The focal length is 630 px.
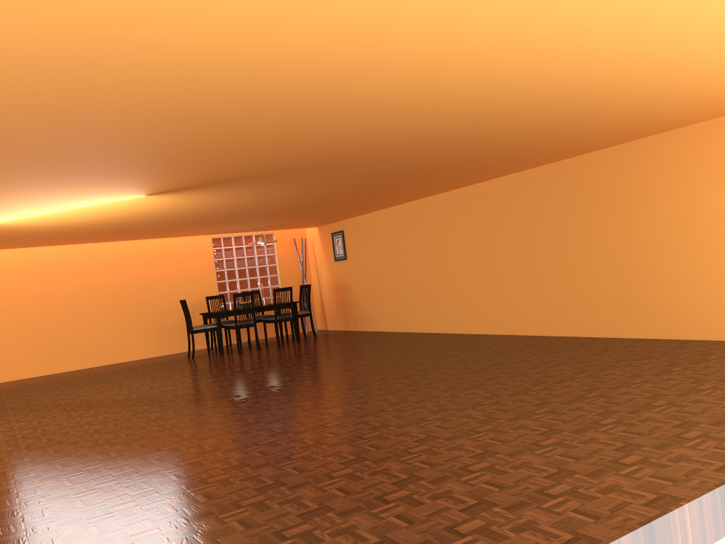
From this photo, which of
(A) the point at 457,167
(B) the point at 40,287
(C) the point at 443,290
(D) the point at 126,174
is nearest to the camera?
(D) the point at 126,174

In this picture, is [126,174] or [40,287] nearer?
[126,174]

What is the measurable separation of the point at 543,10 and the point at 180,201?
4218mm

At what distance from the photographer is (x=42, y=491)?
9.90ft

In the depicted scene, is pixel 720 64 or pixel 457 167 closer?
pixel 720 64

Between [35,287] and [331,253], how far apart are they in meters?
4.28

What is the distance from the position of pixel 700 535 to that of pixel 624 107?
282 cm

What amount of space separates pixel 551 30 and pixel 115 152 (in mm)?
2456

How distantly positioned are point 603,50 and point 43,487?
3348 millimetres

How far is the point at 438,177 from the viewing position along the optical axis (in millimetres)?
6209

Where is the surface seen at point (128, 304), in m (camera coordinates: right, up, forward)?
(-3.42, -0.47, 9.17)

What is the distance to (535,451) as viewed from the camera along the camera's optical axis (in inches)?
107

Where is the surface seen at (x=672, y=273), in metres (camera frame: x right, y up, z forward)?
(2.58, -0.01, 5.21)

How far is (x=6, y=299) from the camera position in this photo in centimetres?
836

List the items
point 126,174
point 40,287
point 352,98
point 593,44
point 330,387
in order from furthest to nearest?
1. point 40,287
2. point 330,387
3. point 126,174
4. point 352,98
5. point 593,44

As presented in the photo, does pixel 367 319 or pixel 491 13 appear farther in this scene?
pixel 367 319

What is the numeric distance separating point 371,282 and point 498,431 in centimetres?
612

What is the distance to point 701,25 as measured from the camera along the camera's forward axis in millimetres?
2616

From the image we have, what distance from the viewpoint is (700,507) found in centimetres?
204

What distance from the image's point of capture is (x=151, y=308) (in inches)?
368

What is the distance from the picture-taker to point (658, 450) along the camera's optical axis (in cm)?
255

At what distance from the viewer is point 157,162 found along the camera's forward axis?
4001mm

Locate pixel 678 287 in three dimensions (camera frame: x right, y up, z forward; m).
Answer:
(2.61, -0.13, 5.18)
